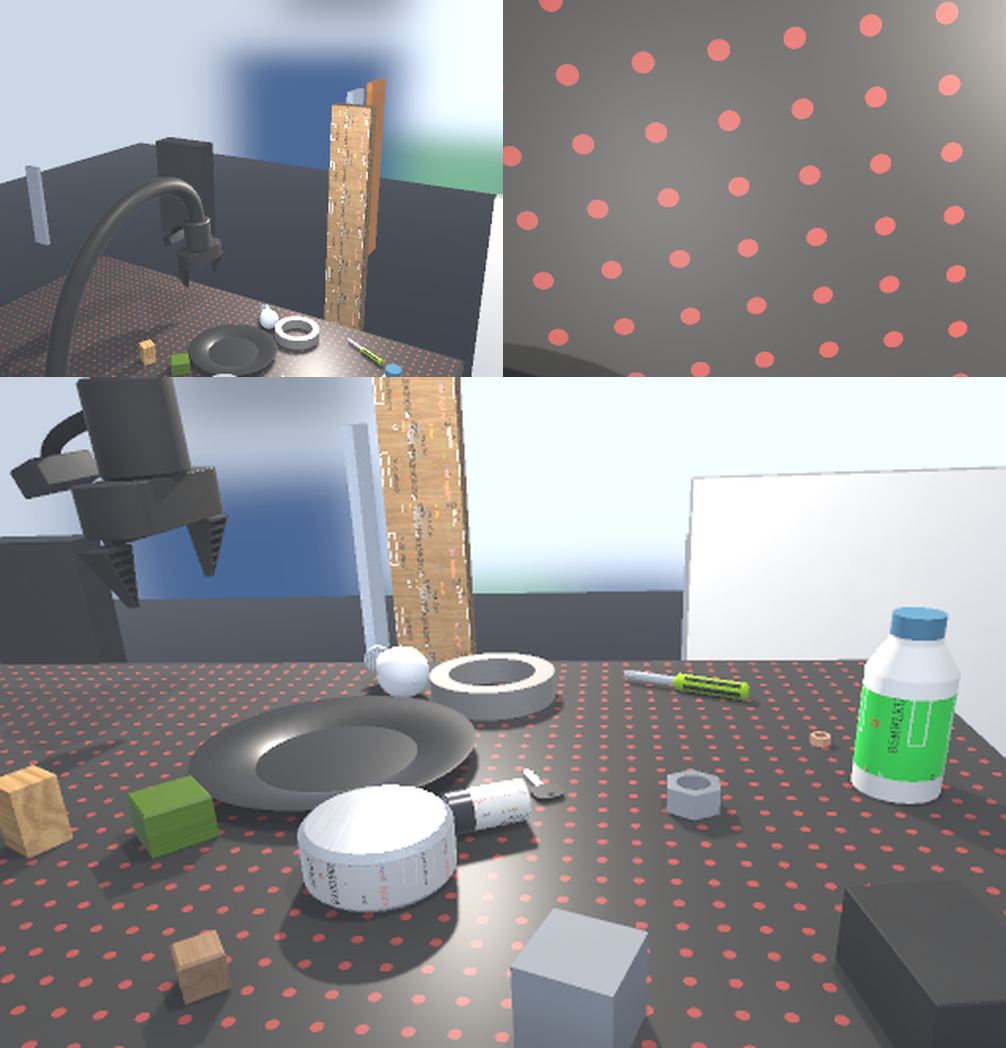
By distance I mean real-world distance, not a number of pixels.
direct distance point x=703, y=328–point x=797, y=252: 37 millimeters.
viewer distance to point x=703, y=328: 233 millimeters.
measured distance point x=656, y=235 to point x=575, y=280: 27 millimeters.
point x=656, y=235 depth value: 218 millimeters.
